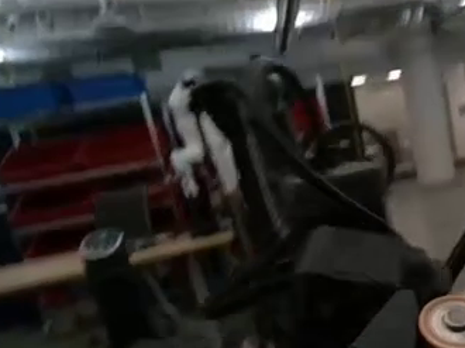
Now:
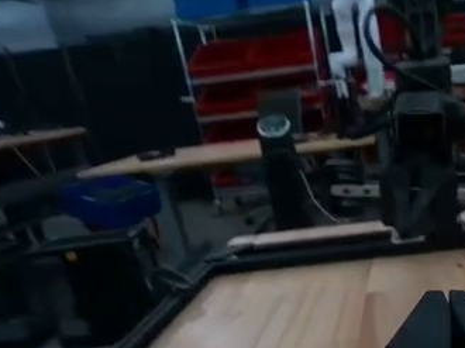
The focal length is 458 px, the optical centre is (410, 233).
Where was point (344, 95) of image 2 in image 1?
[192, 193]
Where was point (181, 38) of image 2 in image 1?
out of view
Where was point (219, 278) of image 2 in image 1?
out of view
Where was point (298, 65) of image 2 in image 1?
[138, 162]
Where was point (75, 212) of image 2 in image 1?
out of view
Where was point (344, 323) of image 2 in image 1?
out of view
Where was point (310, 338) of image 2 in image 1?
out of view
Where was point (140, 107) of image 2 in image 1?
out of view
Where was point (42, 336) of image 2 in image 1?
out of view
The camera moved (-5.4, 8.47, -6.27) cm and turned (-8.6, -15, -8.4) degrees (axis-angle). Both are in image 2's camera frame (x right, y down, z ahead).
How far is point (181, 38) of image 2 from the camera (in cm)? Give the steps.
Match in image 1: out of view, so can't triangulate
Depth ≈ 412.8 cm
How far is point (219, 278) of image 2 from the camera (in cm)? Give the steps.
Match in image 1: out of view, so can't triangulate
Depth ≈ 70.2 cm
